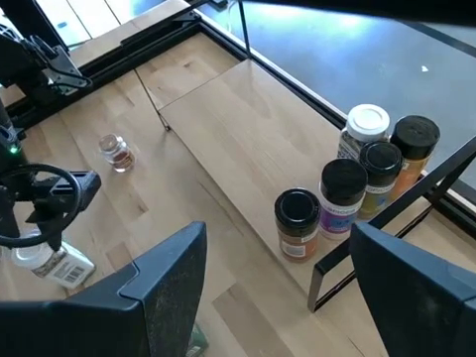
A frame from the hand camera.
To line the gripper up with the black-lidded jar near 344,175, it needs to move 0.08 m to the right.
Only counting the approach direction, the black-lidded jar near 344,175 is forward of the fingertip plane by 0.20 m.
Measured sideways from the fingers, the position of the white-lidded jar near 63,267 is 0.25 m to the left.
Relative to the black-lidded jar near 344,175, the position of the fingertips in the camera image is lower.
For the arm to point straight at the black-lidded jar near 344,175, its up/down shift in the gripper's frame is 0.05 m down.
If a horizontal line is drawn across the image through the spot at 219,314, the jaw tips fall above it.
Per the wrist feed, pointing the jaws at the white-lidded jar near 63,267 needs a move down.
